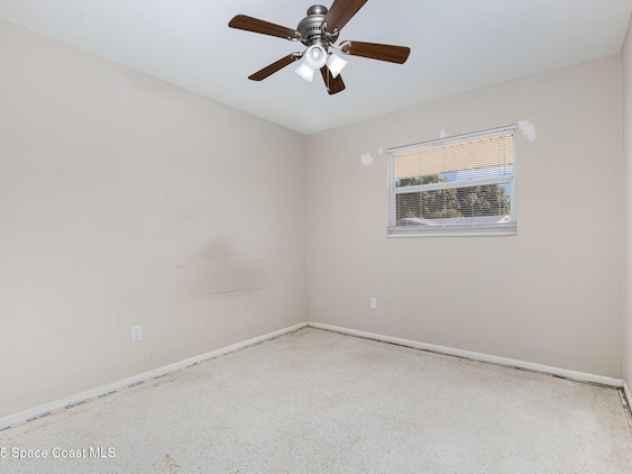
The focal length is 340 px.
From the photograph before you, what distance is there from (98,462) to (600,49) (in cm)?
390

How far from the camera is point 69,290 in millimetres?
2313

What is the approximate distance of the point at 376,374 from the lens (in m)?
2.69

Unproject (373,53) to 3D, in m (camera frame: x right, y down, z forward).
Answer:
(0.30, -0.97, 1.78)

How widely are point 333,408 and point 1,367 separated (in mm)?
1988

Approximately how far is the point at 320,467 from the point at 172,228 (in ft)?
7.00

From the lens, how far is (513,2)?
184 centimetres

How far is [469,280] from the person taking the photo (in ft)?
9.83

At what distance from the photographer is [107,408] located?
2228 millimetres

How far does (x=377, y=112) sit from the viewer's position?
11.5 feet

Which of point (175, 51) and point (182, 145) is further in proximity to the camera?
point (182, 145)

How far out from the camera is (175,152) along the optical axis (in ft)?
9.60

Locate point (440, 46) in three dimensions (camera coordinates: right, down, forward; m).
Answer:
(0.85, -1.29, 2.28)

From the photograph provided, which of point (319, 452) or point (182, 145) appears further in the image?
point (182, 145)

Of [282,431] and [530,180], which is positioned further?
[530,180]

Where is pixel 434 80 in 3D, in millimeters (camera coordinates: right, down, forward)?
(986, -1294, 2771)

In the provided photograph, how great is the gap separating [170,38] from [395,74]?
5.41 feet

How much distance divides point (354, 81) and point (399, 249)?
165cm

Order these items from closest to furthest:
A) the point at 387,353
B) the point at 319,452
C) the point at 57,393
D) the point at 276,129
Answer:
the point at 319,452
the point at 57,393
the point at 387,353
the point at 276,129

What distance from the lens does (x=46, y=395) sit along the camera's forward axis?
2.20m

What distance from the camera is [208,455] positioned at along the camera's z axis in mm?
1719

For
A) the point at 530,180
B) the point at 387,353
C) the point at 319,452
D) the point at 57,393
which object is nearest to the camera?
the point at 319,452

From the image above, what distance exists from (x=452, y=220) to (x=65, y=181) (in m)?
3.08
